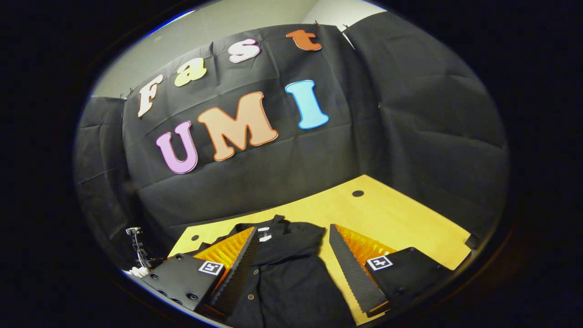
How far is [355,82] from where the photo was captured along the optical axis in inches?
24.57

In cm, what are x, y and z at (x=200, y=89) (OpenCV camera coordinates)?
(-48.2, -56.0, 58.4)

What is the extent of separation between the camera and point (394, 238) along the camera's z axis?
0.284m

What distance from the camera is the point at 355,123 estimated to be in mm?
704

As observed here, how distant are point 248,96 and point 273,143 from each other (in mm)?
310

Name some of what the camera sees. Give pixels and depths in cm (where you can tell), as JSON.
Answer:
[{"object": "cable", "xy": [135, 242]}, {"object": "tabletop", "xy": [358, 193], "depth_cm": 60.4}]

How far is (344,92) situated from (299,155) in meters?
0.473

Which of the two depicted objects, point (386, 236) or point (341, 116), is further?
point (341, 116)

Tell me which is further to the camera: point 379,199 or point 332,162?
point 332,162

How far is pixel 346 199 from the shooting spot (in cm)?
59.8

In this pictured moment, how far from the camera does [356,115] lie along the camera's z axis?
69.0cm

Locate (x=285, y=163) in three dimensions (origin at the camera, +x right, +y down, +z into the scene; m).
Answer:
(-0.007, -0.088, 0.748)

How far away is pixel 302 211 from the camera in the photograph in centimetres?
61.7

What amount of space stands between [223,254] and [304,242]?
320mm

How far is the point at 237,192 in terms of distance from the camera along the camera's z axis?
77.1 cm

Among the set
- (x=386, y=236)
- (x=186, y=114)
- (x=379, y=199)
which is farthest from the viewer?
(x=186, y=114)

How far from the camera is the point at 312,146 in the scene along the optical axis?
28.78 inches

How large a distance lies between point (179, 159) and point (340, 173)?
0.914 metres
